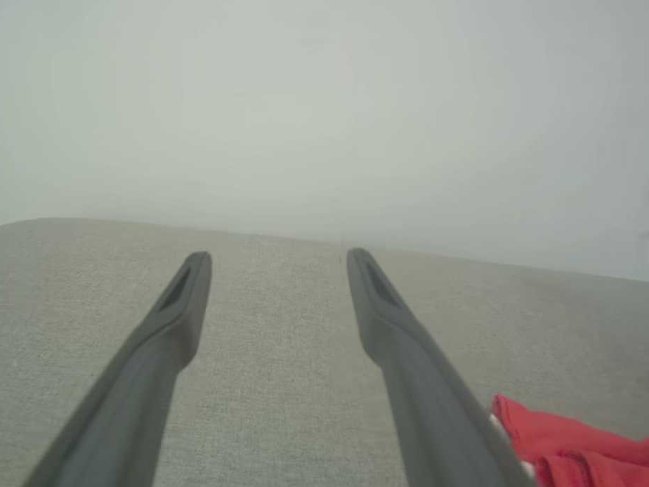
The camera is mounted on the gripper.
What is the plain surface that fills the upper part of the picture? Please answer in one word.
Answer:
Wall
Is the spot at (432, 230) nearer to the camera than the spot at (496, 42), or the other way round?
Answer:
spot at (496, 42)
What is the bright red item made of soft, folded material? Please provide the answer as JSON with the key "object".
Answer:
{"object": "cloth"}
How far is the spot at (605, 450) to the spot at (409, 405) in millimetres? Leave out the unit.
Answer:
261
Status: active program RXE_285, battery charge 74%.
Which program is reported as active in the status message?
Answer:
RXE_285
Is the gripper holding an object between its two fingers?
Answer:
No, there is nothing between the gripper's fingers.
Please compute the straight-line distance between the spot at (496, 42) and the spot at (549, 339). (Unit: millimetres) Leave out the unit.
Answer:
453
I want to know how far the spot at (605, 450) is from the camera. (Unit: millimetres) Leave out the unit.
Answer:
234
